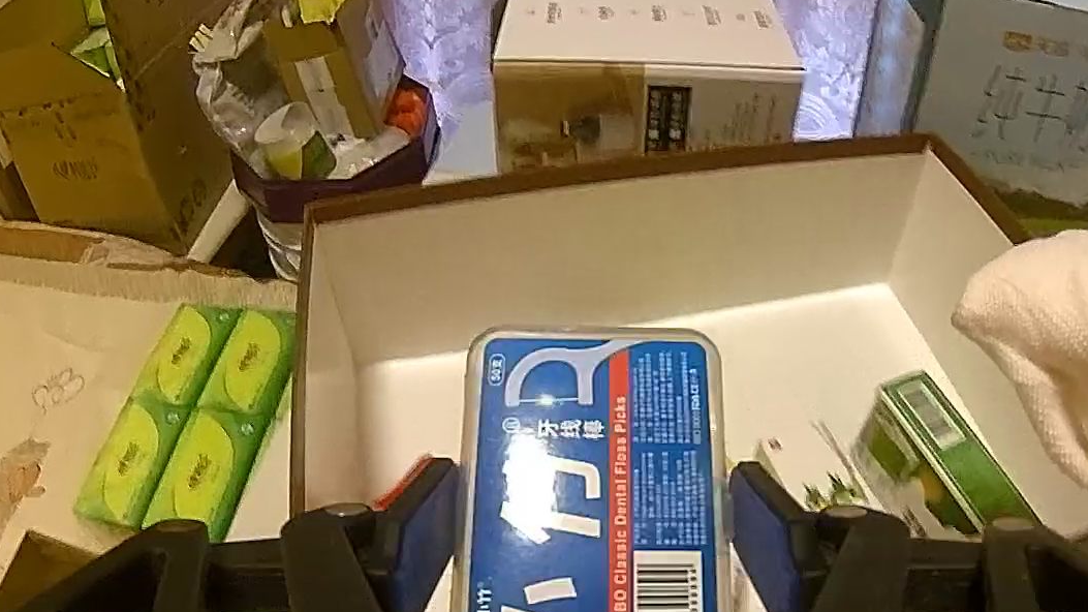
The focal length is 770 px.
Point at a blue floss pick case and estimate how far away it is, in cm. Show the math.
Position in the image: (595, 513)
Edge pixels: (461, 509), (720, 509)
Size in the image = 720 - 461 = 259 px
Actual size ≈ 4.9 cm
Distance from the camera = focal length × actual size / size in the image = 770 × 4.9 / 259 = 14.6 cm
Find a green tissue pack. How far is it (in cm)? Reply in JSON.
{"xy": [190, 430], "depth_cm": 60.3}
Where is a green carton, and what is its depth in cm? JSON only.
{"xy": [939, 461], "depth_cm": 31.7}
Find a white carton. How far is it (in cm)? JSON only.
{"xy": [650, 79], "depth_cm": 42.6}
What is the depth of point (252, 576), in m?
0.09
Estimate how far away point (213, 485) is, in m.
0.56
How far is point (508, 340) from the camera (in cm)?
16.0
